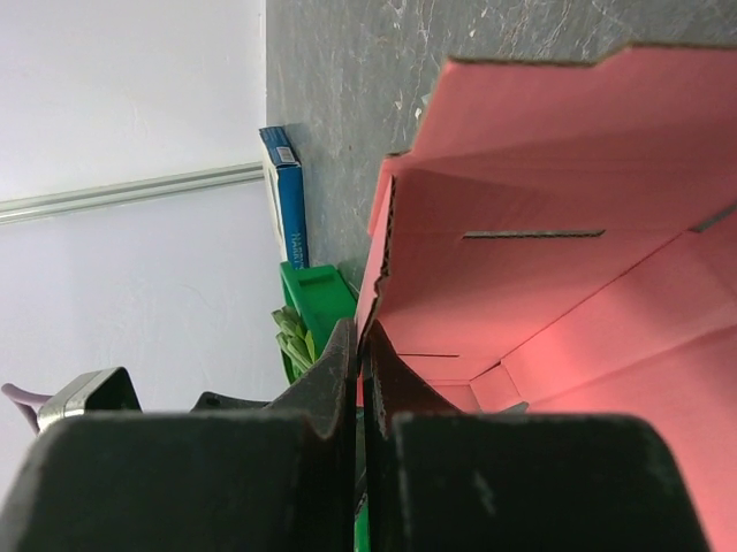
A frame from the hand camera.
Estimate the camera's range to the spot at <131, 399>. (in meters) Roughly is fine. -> 0.23 m
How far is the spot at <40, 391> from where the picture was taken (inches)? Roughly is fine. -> 30 in
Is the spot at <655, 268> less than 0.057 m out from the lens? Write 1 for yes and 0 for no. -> 0
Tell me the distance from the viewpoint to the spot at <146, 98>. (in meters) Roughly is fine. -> 0.67 m
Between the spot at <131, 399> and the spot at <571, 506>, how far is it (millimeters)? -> 251 mm
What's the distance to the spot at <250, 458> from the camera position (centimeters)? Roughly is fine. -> 3 cm
